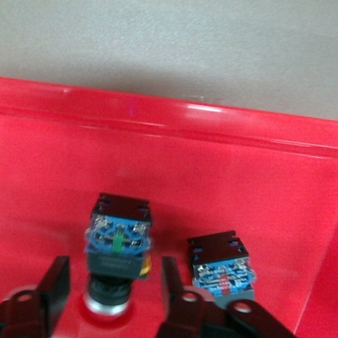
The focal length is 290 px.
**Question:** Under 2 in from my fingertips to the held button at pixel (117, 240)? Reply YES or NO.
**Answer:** YES

